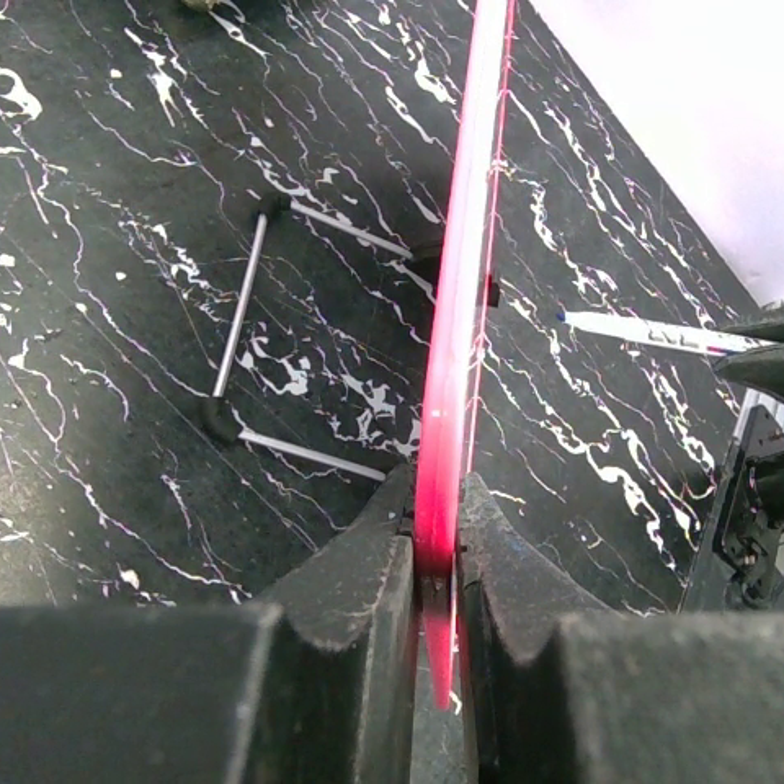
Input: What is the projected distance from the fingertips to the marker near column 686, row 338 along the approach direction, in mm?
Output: roughly 134 millimetres
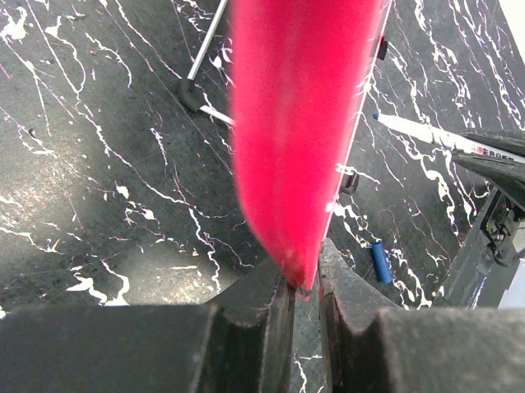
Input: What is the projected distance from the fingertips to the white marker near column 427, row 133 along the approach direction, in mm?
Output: roughly 92 millimetres
